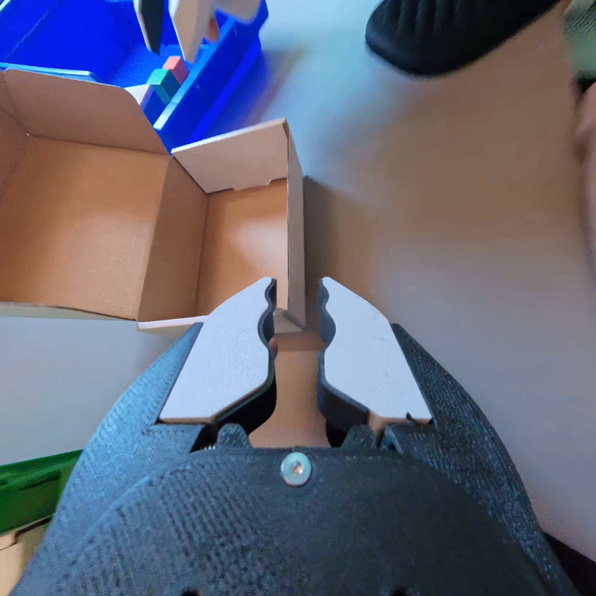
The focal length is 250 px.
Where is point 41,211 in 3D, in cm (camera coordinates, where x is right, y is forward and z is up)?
(-18.0, 17.6, 6.1)

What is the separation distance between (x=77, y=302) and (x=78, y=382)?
11.3 cm

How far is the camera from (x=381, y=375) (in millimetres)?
74

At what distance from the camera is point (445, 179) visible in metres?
0.201

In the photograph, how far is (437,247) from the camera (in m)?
0.187

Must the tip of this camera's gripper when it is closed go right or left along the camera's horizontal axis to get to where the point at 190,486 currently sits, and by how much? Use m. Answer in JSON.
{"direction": "left", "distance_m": 0.020}

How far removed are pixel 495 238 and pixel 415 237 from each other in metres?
0.052

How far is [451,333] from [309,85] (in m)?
0.292

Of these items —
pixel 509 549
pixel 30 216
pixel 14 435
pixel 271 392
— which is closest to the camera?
pixel 509 549

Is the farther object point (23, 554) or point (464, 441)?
point (23, 554)

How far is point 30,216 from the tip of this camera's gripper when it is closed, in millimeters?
193

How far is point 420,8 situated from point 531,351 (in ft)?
1.051

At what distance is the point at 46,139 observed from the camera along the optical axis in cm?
18.9

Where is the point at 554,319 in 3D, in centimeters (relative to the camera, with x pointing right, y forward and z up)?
(16.0, 15.6, -1.3)

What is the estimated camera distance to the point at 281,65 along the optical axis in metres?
0.296

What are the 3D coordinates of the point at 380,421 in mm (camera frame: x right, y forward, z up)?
(21, 63, -31)

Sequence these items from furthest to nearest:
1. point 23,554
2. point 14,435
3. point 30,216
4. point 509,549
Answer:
point 14,435 → point 30,216 → point 23,554 → point 509,549

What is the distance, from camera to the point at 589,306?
153 millimetres

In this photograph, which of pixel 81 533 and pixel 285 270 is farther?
pixel 285 270

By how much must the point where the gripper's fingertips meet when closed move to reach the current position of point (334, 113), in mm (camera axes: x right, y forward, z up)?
(37, 108, 178)

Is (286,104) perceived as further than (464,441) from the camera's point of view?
Yes

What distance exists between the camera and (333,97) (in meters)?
0.259

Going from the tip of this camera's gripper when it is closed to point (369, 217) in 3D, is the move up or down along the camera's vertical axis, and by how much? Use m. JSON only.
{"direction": "up", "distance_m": 0.058}

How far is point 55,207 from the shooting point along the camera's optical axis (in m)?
0.178

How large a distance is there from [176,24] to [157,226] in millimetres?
125

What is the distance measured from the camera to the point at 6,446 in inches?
8.81

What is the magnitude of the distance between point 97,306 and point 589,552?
0.303 meters
